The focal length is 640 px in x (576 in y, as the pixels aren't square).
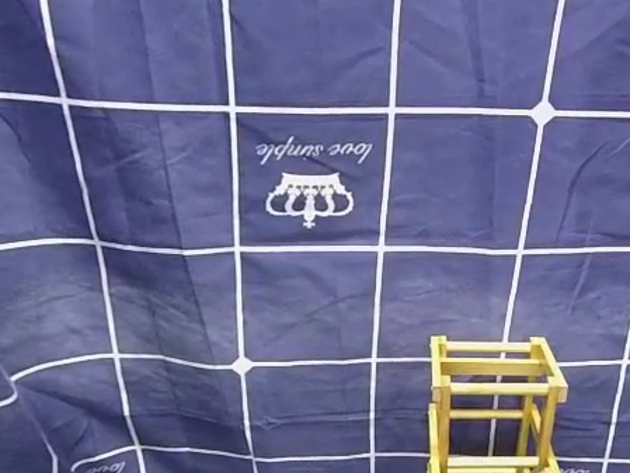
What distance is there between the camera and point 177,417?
829 millimetres

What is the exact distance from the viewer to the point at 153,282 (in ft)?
2.45

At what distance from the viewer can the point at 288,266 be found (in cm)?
72.7

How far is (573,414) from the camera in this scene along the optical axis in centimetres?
72.6

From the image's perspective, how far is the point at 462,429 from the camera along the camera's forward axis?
75.3cm

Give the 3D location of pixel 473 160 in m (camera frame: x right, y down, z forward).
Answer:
(0.161, -0.086, 0.662)

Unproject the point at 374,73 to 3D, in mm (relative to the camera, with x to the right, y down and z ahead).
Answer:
(60, -170, 653)

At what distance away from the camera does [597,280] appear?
2.242 feet

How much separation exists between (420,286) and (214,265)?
0.22 meters

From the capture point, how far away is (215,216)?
0.71 m

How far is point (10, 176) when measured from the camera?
0.73 meters

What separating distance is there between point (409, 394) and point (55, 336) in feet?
1.33

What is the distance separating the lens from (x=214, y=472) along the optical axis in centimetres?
86.2

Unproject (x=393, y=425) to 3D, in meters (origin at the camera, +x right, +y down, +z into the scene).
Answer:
(0.096, 0.265, 0.794)
